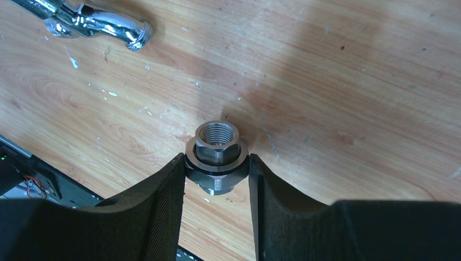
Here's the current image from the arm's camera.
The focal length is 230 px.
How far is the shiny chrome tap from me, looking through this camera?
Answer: 127 mm
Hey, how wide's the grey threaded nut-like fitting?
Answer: 37 mm
